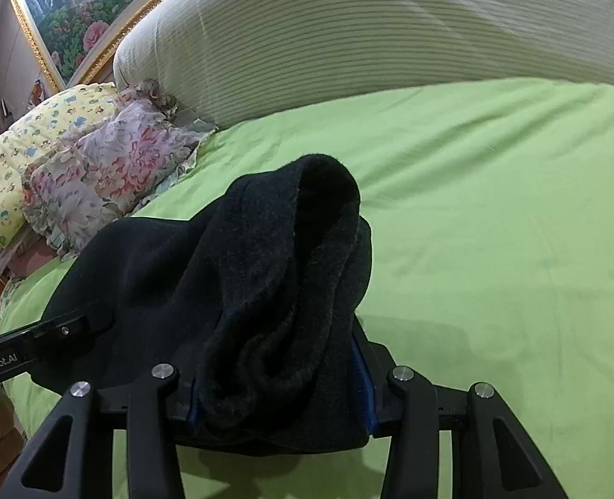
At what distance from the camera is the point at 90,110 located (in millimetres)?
496

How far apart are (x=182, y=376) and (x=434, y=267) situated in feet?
0.63

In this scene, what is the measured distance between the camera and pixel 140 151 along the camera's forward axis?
0.49m

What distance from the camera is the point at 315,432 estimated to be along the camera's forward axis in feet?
0.28

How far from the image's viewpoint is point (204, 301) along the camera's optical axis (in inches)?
4.59

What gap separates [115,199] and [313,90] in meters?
0.43

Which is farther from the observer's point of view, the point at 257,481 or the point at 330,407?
the point at 257,481

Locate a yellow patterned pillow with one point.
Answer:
[28,146]

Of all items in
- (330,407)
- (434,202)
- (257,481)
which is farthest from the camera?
(434,202)

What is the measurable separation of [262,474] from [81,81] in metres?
1.40

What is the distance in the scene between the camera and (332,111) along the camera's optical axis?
408 millimetres

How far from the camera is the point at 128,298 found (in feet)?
0.52

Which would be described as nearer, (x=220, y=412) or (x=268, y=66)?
(x=220, y=412)

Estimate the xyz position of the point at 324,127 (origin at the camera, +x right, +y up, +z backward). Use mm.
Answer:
(28, 175, -391)

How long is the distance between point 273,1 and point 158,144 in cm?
35.9

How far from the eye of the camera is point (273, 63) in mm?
415

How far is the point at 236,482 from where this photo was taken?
14.3cm

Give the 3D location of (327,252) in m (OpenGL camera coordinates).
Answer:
(0.008, -0.001, -0.106)
